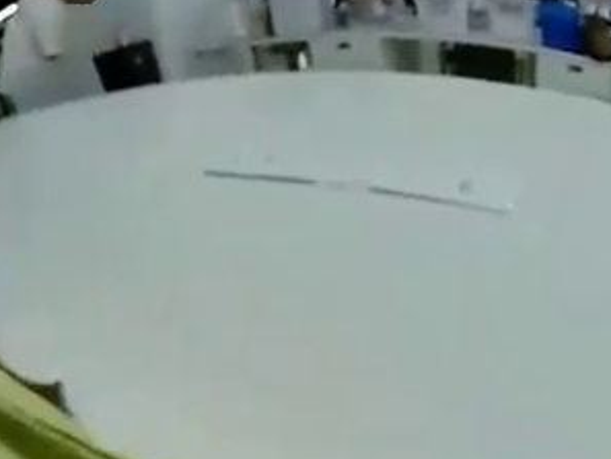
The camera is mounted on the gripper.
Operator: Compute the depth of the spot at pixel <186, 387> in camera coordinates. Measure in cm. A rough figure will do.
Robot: 19 cm
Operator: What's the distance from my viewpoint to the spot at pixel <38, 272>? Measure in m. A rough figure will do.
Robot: 0.31 m
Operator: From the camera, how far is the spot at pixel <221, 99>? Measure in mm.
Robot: 813 mm
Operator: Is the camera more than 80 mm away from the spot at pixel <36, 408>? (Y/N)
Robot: Y
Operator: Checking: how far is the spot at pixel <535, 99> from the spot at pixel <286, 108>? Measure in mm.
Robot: 440 mm
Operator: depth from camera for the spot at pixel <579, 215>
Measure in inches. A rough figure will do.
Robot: 12 in
